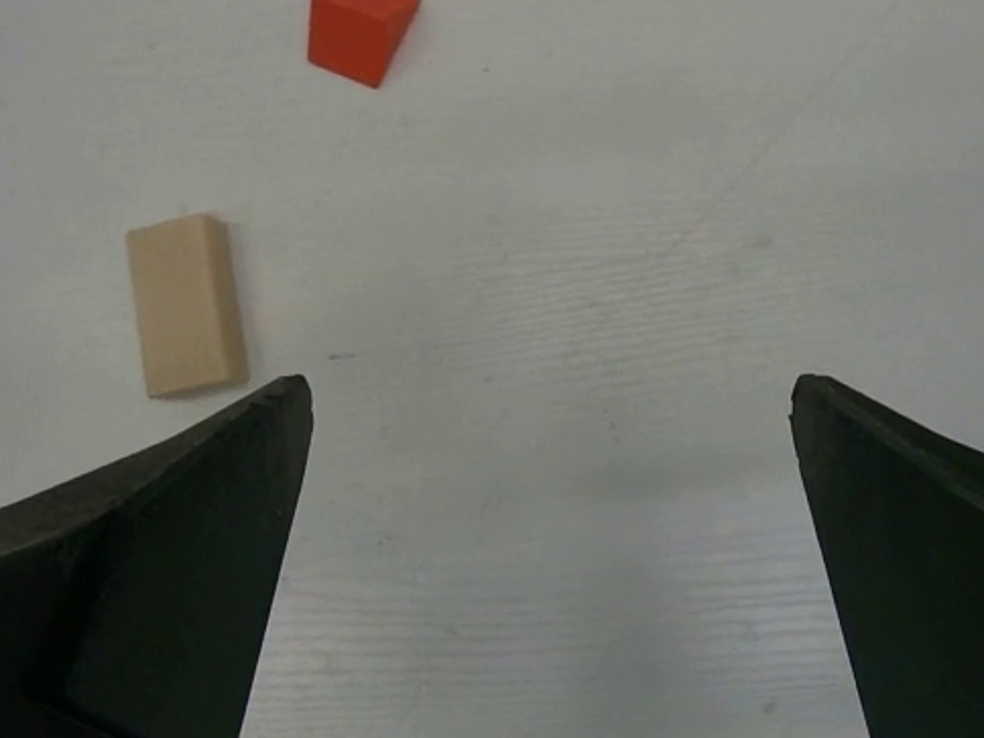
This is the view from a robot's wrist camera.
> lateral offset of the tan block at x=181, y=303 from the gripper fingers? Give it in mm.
For the tan block at x=181, y=303: 124 millimetres left.
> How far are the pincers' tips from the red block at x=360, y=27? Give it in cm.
About 17.4 centimetres.
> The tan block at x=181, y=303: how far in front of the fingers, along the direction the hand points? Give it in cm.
Around 8.1 centimetres forward.
